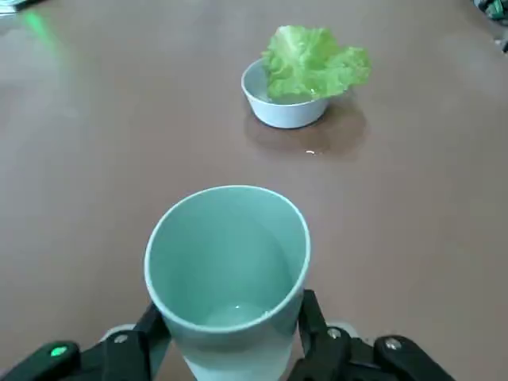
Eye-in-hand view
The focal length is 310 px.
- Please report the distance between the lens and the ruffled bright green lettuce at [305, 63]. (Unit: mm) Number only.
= 381
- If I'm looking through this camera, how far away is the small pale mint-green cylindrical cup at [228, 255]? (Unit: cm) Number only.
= 17
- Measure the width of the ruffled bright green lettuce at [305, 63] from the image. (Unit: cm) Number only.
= 14
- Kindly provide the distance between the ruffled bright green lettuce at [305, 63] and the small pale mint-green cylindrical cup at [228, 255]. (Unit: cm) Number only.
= 30
